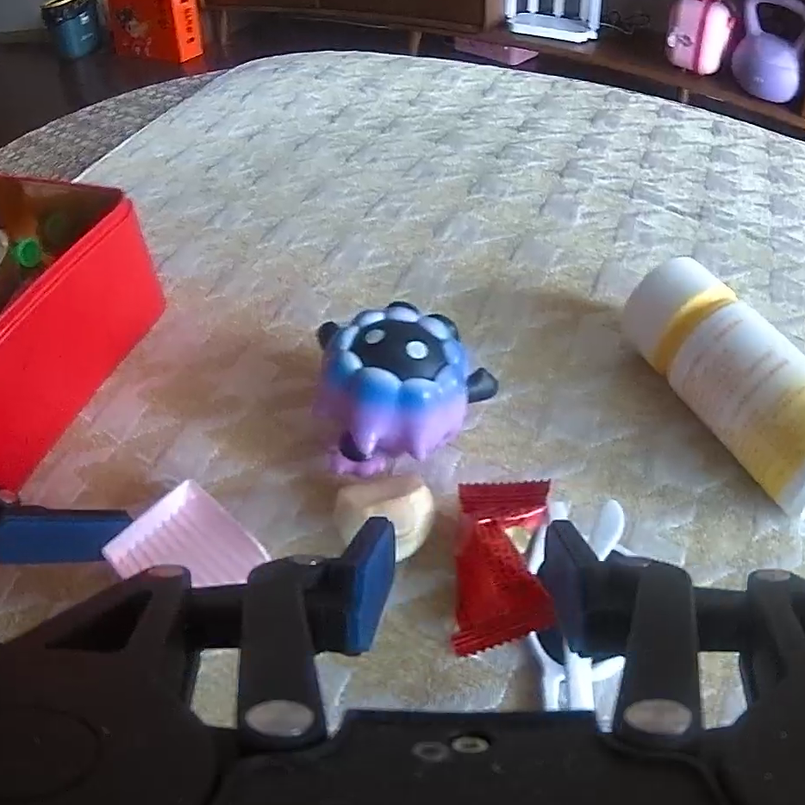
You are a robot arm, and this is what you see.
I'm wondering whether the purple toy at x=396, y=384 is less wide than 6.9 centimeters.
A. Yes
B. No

A

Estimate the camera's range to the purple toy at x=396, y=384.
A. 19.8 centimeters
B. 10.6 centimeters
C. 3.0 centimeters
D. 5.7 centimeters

A

